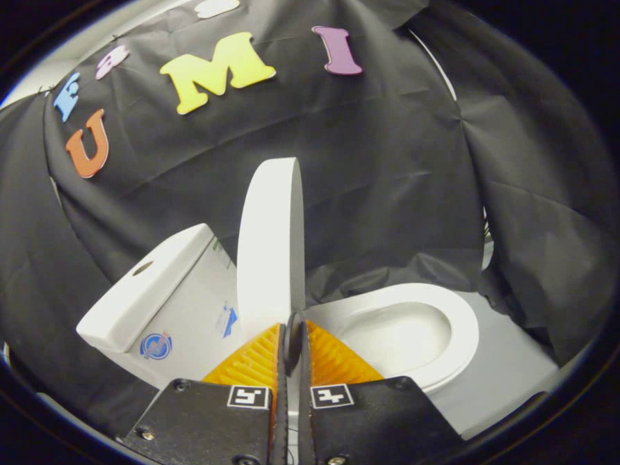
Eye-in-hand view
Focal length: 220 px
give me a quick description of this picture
A wide-angle wrist view shows a gripper with orange ribbed fingers at a white toilet, with black sheeting and colorful letters behind it.

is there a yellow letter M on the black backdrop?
Yes, a yellow M is stuck on the black backdrop.

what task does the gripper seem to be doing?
It seems to be raising or lowering the white toilet lid.

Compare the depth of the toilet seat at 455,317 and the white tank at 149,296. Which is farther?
The more distant is the toilet seat.

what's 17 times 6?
102

